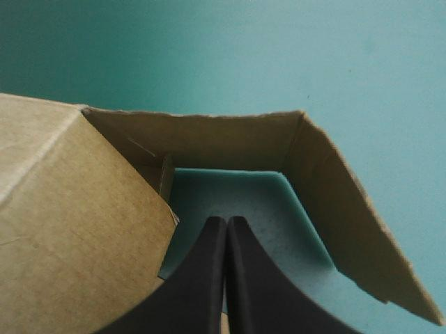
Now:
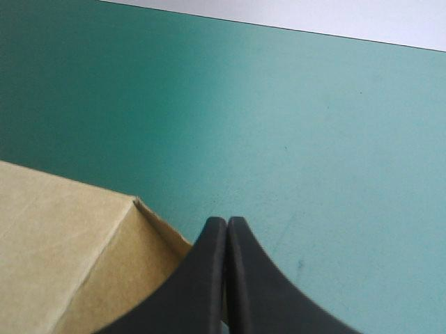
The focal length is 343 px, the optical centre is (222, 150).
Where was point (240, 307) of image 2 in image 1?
on the gripper
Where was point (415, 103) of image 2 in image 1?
[418, 79]
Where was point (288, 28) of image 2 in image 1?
out of view
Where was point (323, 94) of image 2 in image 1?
[298, 78]
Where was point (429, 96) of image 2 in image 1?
[435, 66]
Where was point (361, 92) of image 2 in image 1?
[347, 70]
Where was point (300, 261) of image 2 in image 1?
hidden
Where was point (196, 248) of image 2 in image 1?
on the gripper
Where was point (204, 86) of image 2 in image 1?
[144, 83]
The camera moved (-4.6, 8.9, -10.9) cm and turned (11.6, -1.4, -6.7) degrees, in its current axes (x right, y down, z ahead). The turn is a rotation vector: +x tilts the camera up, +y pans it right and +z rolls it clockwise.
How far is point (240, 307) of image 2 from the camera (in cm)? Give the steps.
In image 1: it moves with the camera, so can't triangulate
Estimated depth ≈ 7.0 cm
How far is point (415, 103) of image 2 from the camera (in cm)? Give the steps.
In image 1: (418, 79)
Lens distortion: small
Without the rotation = (418, 79) rotated by (-11.6, 1.4, 6.7) degrees = (429, 172)
Shift in y = 172 - 103 = 69 px
Pixels from centre = 172 - 150 = 22 px
Depth = (focal length × move down - pixels from centre × move ahead) / shift = (343 × 8.9 - 22 × (-10.9)) / 69 = (3052.7 - (-239.8)) / 69 = 3292.5 / 69 = 47.7 cm
